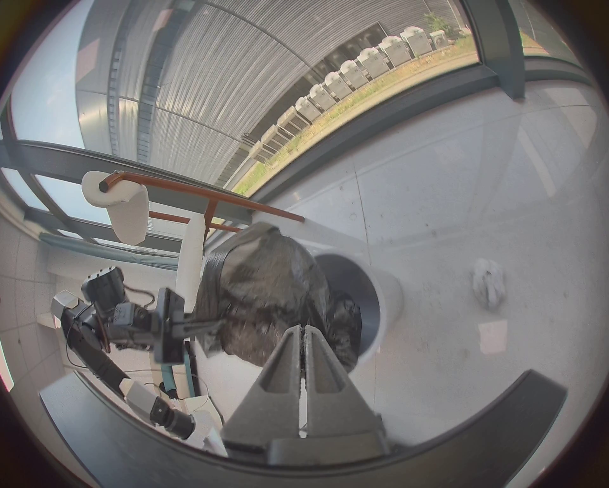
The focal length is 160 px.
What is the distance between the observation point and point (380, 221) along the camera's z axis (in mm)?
480

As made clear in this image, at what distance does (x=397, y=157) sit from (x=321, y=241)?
40.3 cm

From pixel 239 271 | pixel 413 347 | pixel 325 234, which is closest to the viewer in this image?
pixel 239 271

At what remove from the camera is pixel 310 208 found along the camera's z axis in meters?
0.72

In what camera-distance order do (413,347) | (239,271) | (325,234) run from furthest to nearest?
(325,234)
(413,347)
(239,271)

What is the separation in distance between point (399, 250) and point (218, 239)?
1705mm

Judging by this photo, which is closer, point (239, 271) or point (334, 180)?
point (239, 271)

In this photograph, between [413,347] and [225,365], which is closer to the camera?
[413,347]

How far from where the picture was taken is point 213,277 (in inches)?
7.21

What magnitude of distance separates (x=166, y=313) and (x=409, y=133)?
757 millimetres

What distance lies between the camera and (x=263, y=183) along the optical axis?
0.94 meters

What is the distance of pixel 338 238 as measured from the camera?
0.58 meters

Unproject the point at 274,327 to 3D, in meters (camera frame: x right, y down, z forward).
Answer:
(-0.034, 0.094, 0.173)

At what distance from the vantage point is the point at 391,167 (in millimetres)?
470

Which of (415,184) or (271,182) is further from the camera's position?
(271,182)

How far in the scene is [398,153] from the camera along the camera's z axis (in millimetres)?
457

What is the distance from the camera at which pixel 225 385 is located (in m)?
1.17

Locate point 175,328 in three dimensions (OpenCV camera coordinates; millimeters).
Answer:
(-170, 110, 168)

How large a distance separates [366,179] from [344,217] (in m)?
0.16

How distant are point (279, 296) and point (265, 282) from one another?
0.03m

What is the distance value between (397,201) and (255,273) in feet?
1.49

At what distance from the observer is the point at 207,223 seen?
0.50 metres

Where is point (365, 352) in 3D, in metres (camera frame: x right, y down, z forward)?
(0.097, 0.170, 0.222)
